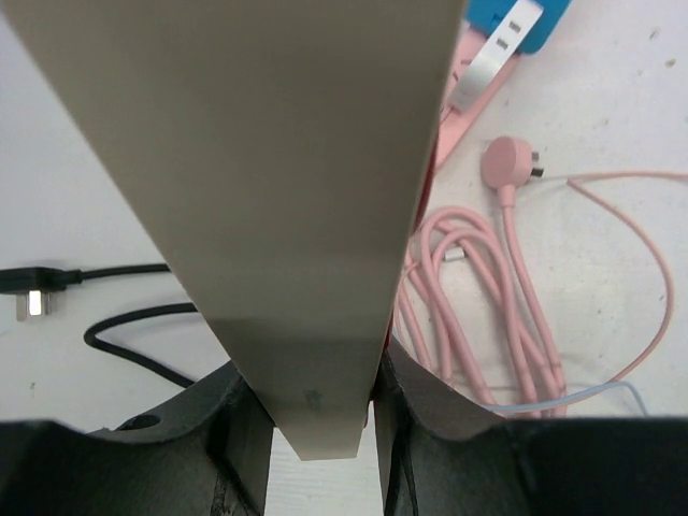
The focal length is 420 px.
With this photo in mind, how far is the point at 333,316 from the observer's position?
2.88 inches

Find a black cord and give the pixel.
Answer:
[37, 291]

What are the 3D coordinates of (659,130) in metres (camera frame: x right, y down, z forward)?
(0.231, -0.098, 0.311)

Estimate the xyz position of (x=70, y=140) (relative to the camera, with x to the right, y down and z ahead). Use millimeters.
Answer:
(-235, -102, 347)

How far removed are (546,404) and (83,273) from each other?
0.350m

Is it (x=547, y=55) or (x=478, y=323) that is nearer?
(x=478, y=323)

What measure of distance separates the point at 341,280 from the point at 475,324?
0.254 meters

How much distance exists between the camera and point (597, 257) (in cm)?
30.0

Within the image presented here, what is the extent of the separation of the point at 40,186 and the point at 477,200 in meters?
0.354

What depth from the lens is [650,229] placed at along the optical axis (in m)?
0.300

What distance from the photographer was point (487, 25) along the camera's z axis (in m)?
0.291

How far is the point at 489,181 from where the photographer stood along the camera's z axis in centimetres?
30.5

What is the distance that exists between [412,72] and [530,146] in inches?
11.12

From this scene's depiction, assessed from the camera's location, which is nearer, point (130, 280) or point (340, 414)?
point (340, 414)

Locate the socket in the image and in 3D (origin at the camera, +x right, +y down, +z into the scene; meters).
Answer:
(269,161), at (-0.009, -0.011, 0.046)

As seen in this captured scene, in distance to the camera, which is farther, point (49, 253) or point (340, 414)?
point (49, 253)

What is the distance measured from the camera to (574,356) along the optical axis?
0.290m

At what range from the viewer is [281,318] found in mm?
73

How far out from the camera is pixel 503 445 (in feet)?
0.123
